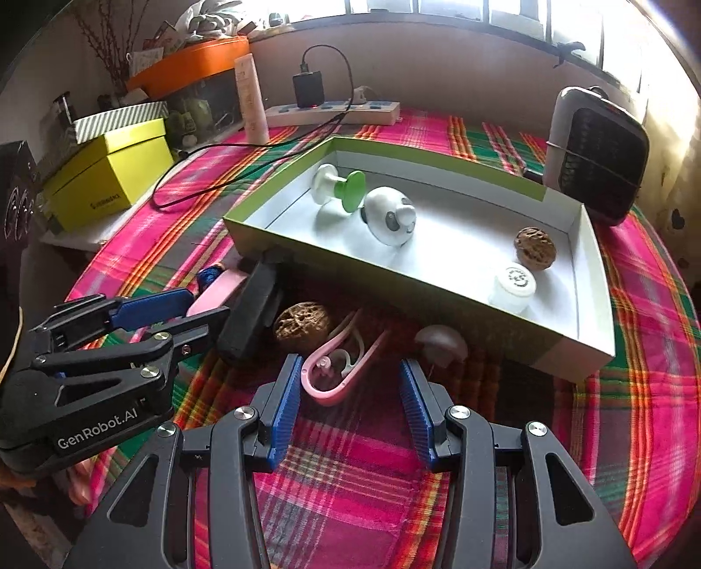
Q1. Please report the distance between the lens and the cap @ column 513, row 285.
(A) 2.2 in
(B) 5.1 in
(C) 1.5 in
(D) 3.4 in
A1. B

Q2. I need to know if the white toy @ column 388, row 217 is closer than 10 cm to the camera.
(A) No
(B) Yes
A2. A

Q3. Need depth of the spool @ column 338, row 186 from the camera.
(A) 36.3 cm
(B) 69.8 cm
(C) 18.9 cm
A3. C

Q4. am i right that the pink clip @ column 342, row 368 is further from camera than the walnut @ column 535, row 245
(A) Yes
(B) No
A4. B

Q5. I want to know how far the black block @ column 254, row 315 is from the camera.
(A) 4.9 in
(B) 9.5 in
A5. A

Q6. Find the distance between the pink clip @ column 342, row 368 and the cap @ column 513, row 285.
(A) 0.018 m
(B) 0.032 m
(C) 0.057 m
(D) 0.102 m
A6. D

